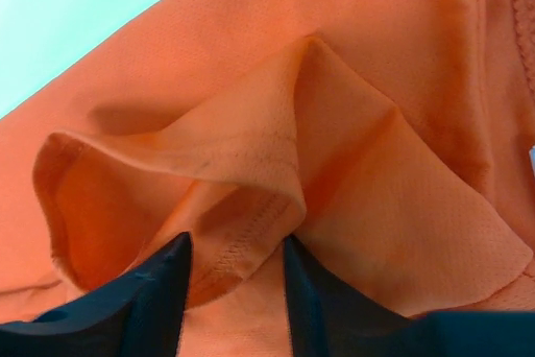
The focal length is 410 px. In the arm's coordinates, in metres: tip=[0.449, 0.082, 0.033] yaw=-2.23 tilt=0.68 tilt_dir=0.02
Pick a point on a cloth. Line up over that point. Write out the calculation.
Cloth: pixel (350, 97)
Spot straight below the gripper: (236, 243)
Gap right in the image ≈ 0.035 m
Gap up in the image ≈ 0.053 m
Image right, in the arm's axes = (cos(yaw), sin(yaw)) = (cos(-2.23), sin(-2.23)) = (-0.612, -0.790)
Image up, in the arm's axes = (-sin(yaw), cos(yaw)) = (0.790, -0.612)
Move = gap right · image right + gap up · image up = 0.035 · (-0.612, -0.790) + 0.053 · (0.790, -0.612) = (0.020, -0.060) m
New position = tip + move = (0.449, 0.082) + (0.020, -0.060) = (0.469, 0.022) m
Distance to move = √(0.020² + (-0.060)²) = 0.063 m
Lined up before moving (within 0.02 m)? 0.063 ≥ 0.02, so no
